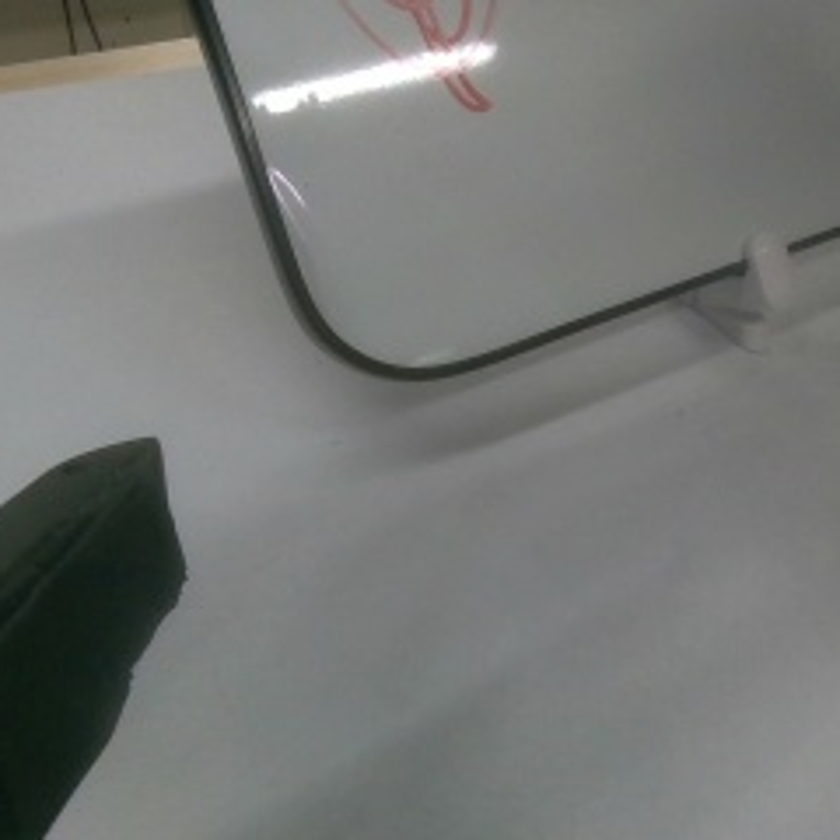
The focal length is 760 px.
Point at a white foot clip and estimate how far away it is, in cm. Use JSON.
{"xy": [743, 306], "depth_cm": 22.4}
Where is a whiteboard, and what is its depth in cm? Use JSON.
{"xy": [526, 159], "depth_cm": 18.7}
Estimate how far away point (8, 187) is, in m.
0.283
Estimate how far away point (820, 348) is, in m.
0.235
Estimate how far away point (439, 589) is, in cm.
17.4
